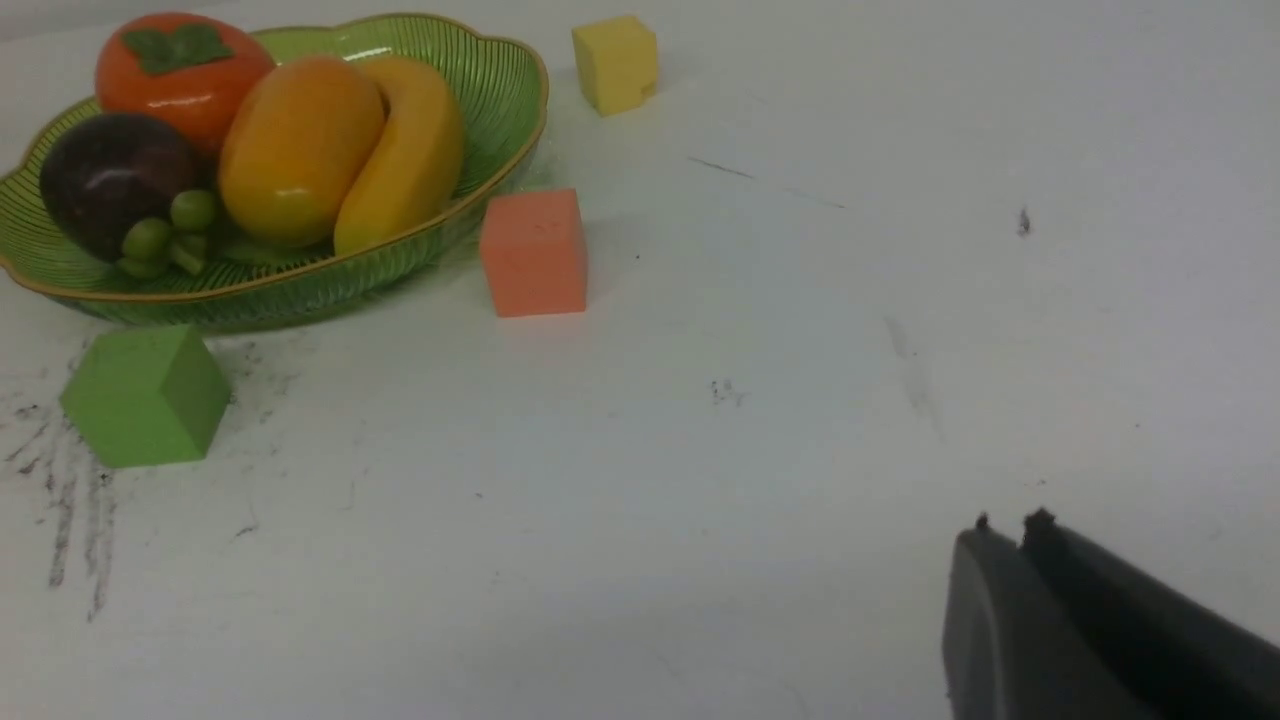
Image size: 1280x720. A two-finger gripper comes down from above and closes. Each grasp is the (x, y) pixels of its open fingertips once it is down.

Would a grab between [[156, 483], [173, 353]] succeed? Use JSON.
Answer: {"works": false, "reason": "blocked"}

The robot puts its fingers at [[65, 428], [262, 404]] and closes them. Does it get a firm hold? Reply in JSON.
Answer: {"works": true}

